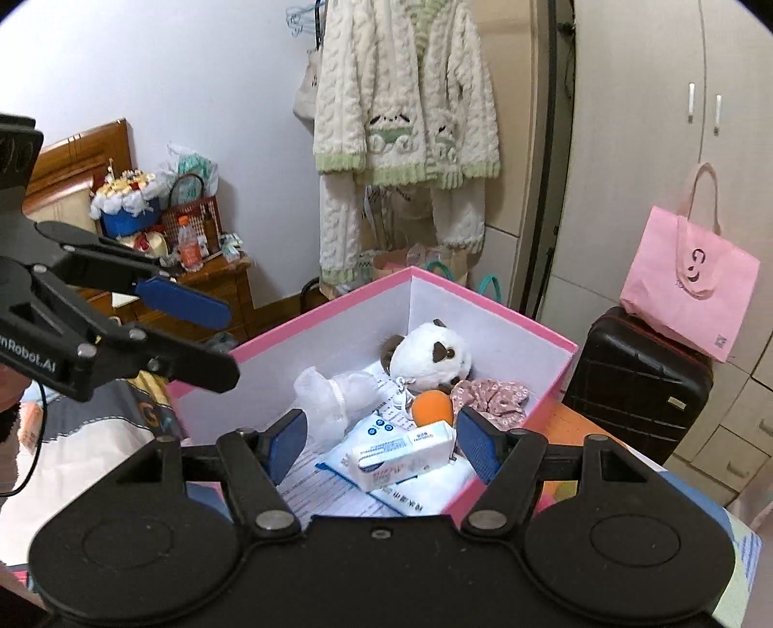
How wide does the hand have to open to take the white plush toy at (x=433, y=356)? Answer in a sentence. Width-wise, the white plush toy at (x=433, y=356) comes in at 70 millimetres.
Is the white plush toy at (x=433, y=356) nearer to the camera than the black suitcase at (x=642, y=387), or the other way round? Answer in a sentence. Of the black suitcase at (x=642, y=387) and the white plush toy at (x=433, y=356), the camera is closer to the white plush toy.
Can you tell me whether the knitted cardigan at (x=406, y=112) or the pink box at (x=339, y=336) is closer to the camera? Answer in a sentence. Of the knitted cardigan at (x=406, y=112) and the pink box at (x=339, y=336), the lower depth value goes to the pink box.
